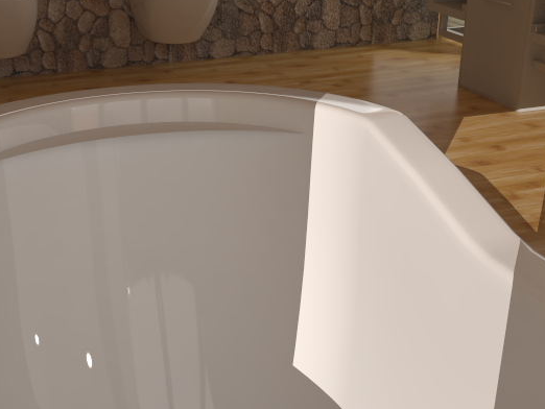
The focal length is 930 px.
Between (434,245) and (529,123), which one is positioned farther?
(529,123)

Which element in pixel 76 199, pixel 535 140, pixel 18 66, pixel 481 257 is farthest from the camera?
pixel 18 66

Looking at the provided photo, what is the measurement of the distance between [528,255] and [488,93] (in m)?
3.14

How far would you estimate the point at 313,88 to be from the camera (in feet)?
14.8

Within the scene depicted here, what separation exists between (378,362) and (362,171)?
320 mm

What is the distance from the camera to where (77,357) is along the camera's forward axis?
5.53ft

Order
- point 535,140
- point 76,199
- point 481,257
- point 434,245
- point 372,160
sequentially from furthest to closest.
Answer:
point 535,140, point 76,199, point 372,160, point 434,245, point 481,257

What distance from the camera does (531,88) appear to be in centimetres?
410

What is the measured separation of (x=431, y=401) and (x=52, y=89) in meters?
3.43

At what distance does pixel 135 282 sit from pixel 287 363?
1.08 feet

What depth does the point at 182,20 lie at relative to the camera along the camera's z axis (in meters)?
4.45

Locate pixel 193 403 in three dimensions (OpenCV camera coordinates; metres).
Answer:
(-0.15, 0.38, 1.77)

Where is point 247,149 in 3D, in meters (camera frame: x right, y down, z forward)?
(-0.05, -0.10, 1.72)

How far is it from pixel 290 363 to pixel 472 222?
53 cm

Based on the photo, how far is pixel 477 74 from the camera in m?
4.38

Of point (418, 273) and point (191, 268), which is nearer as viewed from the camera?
point (418, 273)

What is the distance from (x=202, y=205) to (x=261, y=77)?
3.00m

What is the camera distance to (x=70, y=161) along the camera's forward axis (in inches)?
65.2

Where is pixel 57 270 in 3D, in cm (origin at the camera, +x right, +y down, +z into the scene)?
(-39, 12, 167)

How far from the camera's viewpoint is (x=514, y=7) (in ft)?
13.4

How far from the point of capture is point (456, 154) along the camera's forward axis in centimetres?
358

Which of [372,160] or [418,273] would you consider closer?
[418,273]

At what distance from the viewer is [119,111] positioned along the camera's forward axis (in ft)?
5.53
